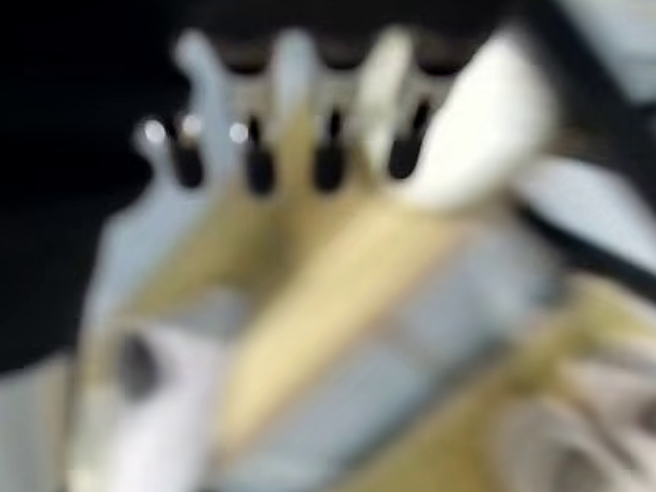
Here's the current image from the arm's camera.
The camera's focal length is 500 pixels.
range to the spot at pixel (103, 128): 6.2 centimeters
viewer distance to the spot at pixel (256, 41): 8.5 centimeters
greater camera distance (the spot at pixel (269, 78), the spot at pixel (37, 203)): The spot at pixel (269, 78)
